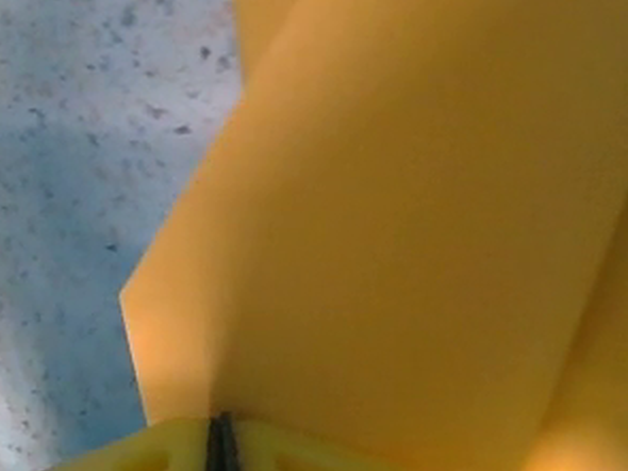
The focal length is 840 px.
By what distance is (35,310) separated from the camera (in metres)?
0.18

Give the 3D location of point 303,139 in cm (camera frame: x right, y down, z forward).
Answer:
(-0.1, -0.9, 8.1)

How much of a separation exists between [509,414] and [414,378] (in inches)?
0.51

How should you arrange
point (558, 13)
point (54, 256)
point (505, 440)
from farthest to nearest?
point (54, 256) > point (505, 440) > point (558, 13)

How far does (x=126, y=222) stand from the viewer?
5.85 inches

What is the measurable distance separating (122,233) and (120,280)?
0.033 ft

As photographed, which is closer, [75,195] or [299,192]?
[299,192]

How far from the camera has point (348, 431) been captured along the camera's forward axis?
91mm

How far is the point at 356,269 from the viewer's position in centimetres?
8.3

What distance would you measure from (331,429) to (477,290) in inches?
0.86

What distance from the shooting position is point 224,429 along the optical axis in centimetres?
8.6

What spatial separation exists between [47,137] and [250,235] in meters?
0.09

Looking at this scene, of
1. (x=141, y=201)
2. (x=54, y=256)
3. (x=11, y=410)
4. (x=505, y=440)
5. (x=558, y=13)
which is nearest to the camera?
(x=558, y=13)

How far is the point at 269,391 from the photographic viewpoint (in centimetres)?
9.1

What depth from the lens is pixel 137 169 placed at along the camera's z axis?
0.14 m

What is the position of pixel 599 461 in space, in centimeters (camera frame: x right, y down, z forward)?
(3.0, 2.3, 9.4)

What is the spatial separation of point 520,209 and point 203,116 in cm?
6.1

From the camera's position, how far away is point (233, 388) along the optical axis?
0.306 ft

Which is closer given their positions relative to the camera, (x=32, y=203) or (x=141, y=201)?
(x=141, y=201)

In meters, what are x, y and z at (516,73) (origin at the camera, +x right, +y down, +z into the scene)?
(0.017, -0.014, 0.074)

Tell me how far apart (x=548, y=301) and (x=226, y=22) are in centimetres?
6.0

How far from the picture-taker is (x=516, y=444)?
0.10m

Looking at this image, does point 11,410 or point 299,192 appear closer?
point 299,192
